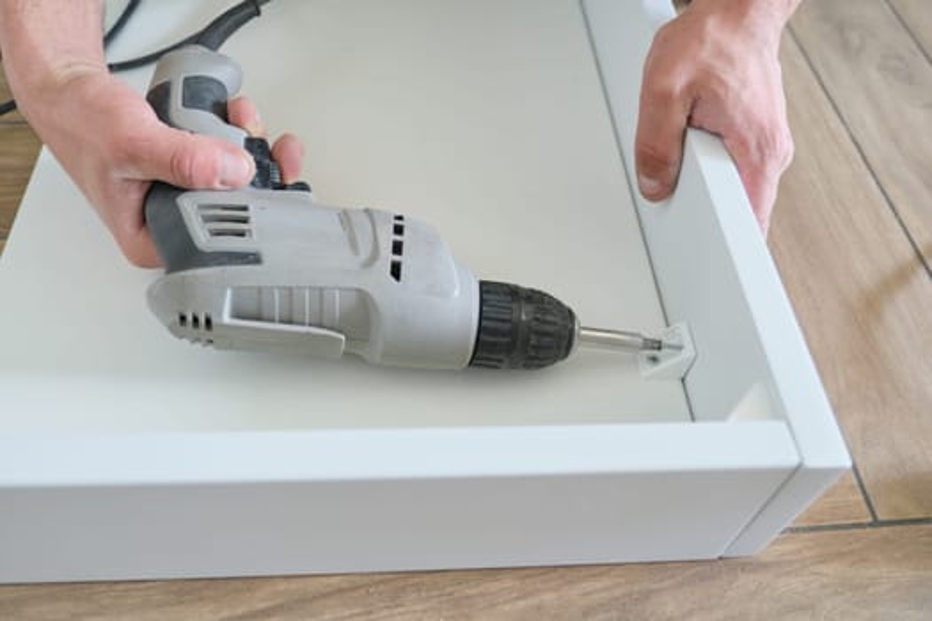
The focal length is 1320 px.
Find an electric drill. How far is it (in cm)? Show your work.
Location: (327, 265)
Opposite edges: (153, 187), (657, 350)
Apparent size = sqrt((657 - 153)^2 + (350 - 187)^2) = 530 px
True size ≈ 27.3 cm
Distance = focal length * true size / apparent size = 1320 * 27.3 / 530 = 68.0 cm
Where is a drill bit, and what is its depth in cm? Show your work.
Location: (622, 341)
Opposite edges: (577, 336), (682, 346)
Apparent size = sqrt((682 - 577)^2 + (346 - 336)^2) = 105 px
True size ≈ 5.8 cm
Distance = focal length * true size / apparent size = 1320 * 5.8 / 105 = 72.9 cm
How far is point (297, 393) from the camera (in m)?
0.711
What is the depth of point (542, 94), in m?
0.883
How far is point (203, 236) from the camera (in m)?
0.668
